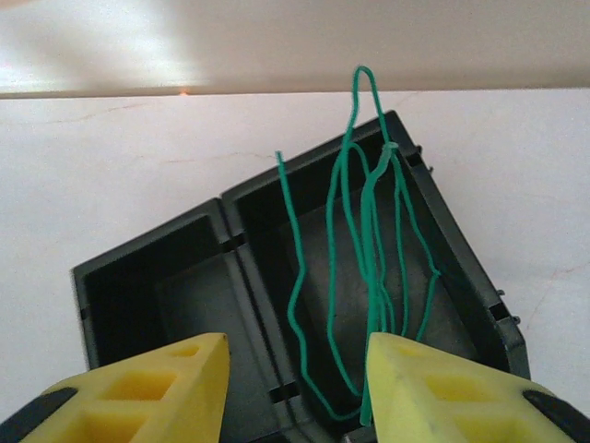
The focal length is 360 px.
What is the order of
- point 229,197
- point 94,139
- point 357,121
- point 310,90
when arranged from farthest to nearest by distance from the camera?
point 94,139 → point 310,90 → point 357,121 → point 229,197

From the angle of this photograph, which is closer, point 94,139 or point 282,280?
point 282,280

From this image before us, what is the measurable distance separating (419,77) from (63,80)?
364mm

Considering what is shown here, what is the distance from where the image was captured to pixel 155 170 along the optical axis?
1.140ft

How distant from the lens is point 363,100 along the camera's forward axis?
1.003 ft

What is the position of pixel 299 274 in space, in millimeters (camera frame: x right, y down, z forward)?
(5, 41, 280)

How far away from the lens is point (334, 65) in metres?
0.295

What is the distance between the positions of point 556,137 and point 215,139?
0.897 ft

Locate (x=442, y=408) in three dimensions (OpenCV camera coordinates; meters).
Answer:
(0.025, 0.031, 0.059)

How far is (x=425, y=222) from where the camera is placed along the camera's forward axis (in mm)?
220

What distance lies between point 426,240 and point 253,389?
0.550 feet

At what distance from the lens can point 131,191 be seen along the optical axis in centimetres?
35.0

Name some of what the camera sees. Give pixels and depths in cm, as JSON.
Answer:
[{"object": "black two-compartment tray", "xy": [121, 278], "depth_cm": 26.8}]

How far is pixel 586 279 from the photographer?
0.233 m

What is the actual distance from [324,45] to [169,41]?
0.129m

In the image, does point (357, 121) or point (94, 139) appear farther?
point (94, 139)

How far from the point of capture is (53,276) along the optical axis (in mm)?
352

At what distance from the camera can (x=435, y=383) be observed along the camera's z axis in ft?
0.233
